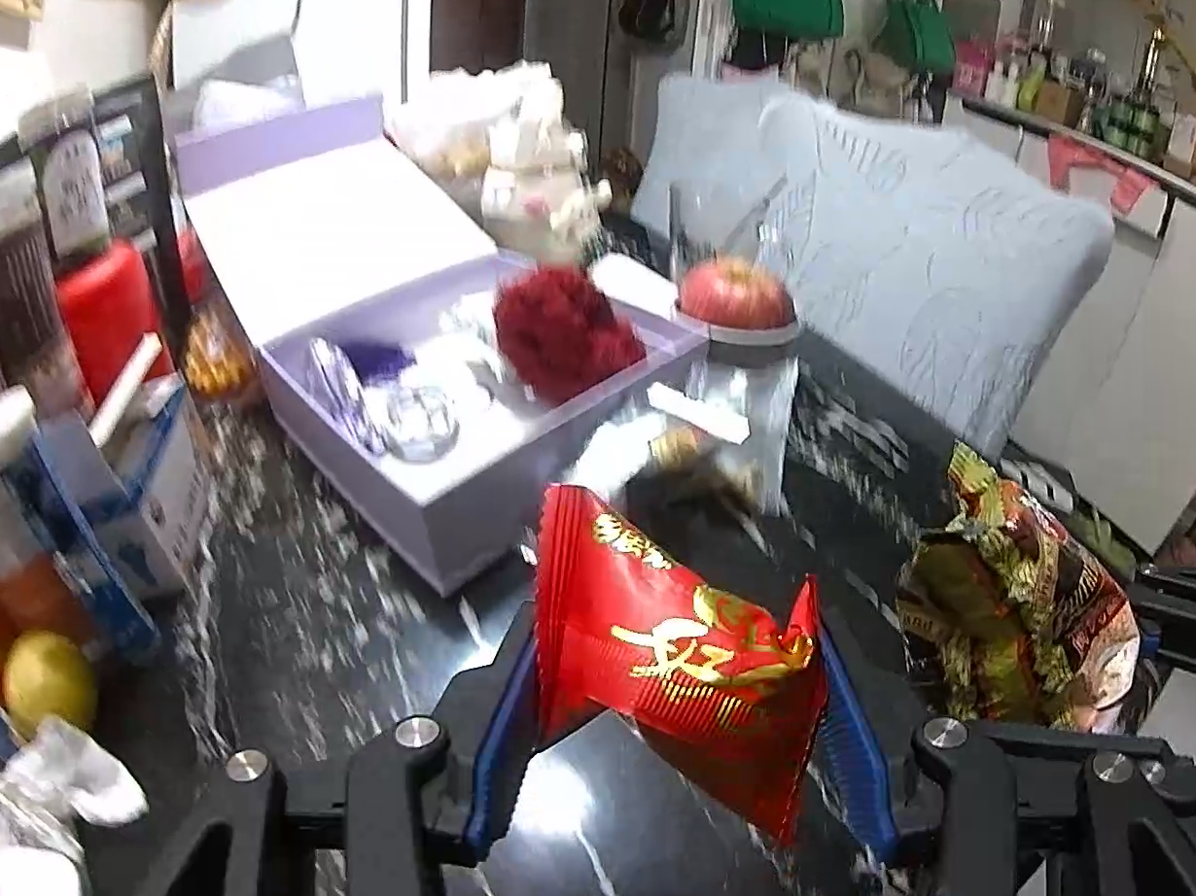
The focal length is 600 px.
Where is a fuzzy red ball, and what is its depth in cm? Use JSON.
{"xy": [566, 337], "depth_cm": 34.9}
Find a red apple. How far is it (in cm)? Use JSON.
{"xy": [733, 293], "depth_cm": 38.1}
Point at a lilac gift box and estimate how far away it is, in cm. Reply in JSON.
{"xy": [338, 241], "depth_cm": 40.0}
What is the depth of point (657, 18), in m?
1.844
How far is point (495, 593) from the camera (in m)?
0.274
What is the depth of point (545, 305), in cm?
33.6
